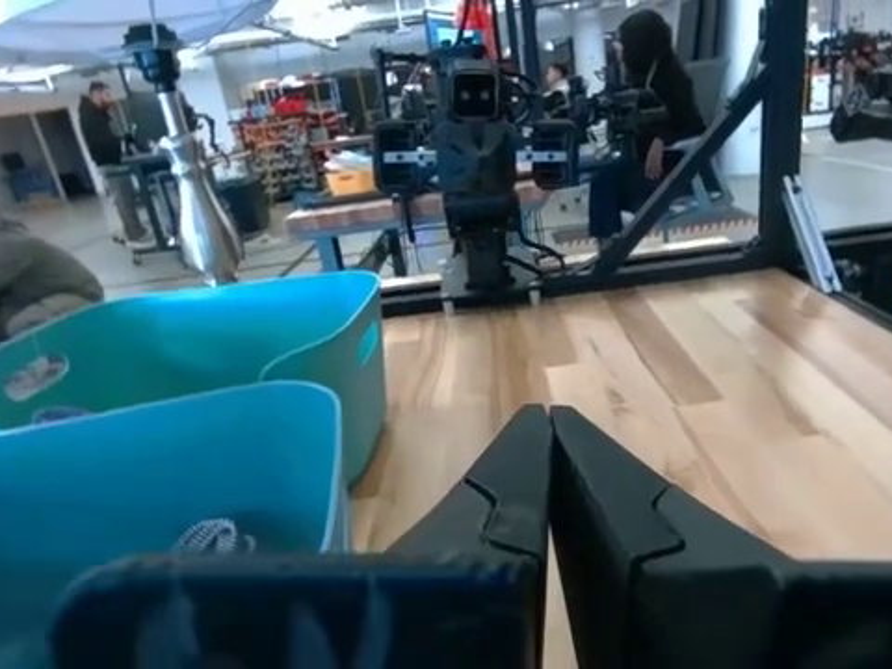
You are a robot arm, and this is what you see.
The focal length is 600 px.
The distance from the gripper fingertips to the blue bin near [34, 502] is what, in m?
0.316
